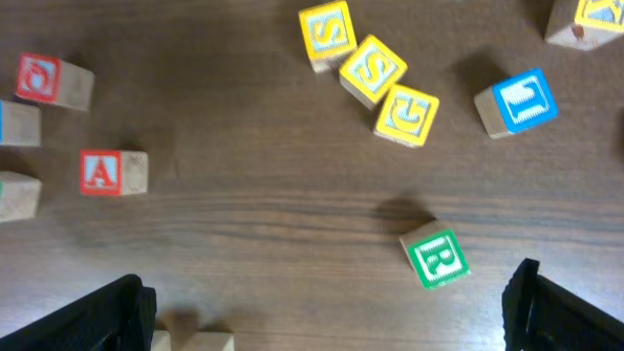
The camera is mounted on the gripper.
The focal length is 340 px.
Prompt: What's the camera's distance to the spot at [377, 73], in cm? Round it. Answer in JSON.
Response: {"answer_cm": 21}

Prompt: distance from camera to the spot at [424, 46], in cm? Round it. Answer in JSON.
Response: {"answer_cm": 23}

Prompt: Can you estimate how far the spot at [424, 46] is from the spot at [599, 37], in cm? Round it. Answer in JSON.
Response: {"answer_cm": 10}

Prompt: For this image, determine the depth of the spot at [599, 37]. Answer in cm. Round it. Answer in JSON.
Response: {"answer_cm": 20}

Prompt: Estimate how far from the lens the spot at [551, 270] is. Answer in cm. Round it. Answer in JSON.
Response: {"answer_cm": 23}

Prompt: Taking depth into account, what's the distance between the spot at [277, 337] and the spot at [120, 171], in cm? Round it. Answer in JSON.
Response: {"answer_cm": 16}

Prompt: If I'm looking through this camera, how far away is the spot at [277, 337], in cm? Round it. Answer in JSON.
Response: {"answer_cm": 25}

